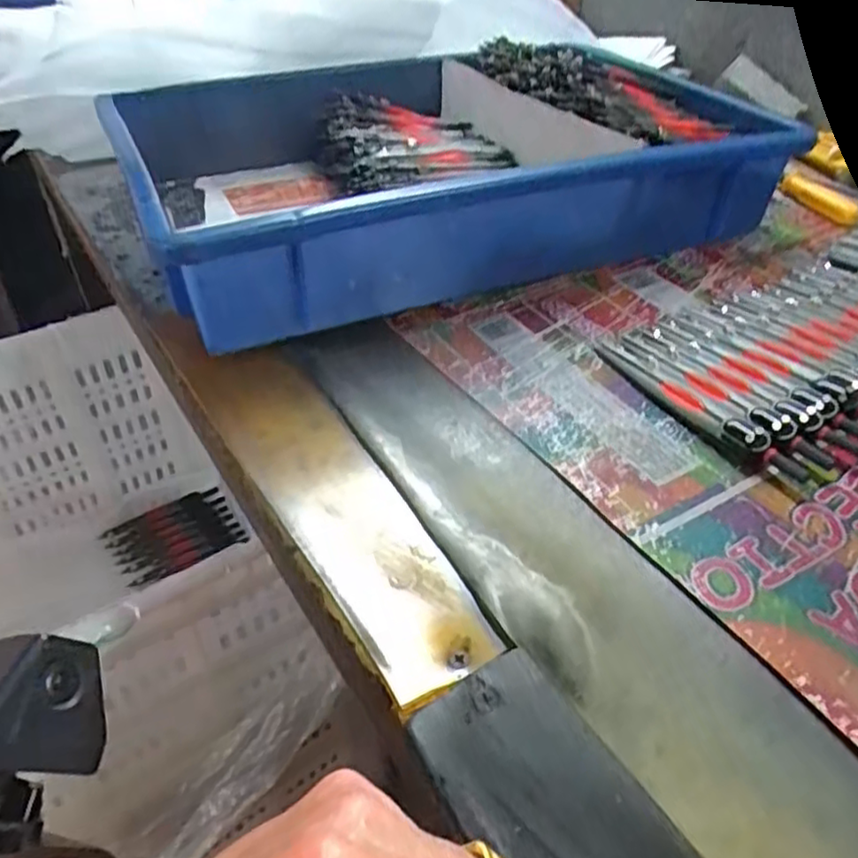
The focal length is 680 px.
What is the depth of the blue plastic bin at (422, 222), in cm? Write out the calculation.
Edge pixels: (140, 232), (810, 130)
Physical size: about 48.1 cm
Size in the image = sqrt((810 - 140)^2 + (232 - 130)^2) = 678 px
Depth = focal length * physical size / size in the image = 680 * 48.1 / 678 = 48.2 cm
